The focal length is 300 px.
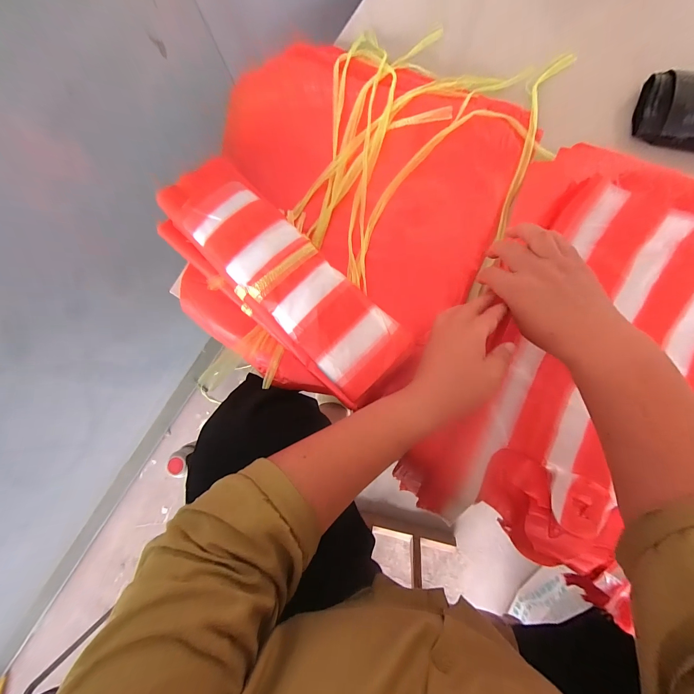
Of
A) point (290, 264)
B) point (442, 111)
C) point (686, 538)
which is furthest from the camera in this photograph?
point (442, 111)

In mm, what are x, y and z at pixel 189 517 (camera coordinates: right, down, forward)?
(-131, 142, 249)

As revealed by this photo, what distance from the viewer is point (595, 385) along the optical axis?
0.267 metres

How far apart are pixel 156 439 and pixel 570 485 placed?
0.920m

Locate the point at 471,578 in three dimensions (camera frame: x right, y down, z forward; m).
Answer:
(0.316, 0.585, 0.757)

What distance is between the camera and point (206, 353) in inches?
33.87

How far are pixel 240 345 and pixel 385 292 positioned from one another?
20.4 cm

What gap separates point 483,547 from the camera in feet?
2.509

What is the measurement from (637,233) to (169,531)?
1.894 feet

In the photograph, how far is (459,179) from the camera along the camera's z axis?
0.397 m

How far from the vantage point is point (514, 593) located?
73.9 cm

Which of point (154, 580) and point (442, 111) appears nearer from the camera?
point (154, 580)

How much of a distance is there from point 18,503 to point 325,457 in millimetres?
965

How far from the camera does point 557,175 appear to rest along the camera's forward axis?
377 mm

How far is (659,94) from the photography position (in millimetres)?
397

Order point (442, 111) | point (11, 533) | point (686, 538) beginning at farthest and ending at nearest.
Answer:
point (11, 533) → point (442, 111) → point (686, 538)

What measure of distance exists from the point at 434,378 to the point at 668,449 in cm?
17.7

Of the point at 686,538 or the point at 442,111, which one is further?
the point at 442,111

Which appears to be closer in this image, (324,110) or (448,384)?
(448,384)

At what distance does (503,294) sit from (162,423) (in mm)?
892

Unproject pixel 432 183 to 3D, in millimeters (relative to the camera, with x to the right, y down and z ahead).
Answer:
(114, -218, 399)

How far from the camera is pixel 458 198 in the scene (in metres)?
0.398

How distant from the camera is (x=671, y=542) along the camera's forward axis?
0.212 meters
